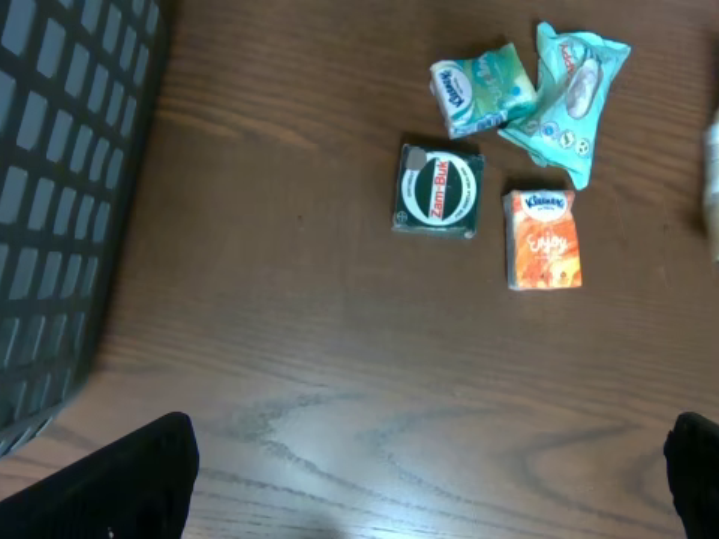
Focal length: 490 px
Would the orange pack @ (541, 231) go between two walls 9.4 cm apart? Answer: yes
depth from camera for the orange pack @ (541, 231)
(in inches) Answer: ~14.0 in
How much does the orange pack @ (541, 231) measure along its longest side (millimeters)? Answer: ~72 mm
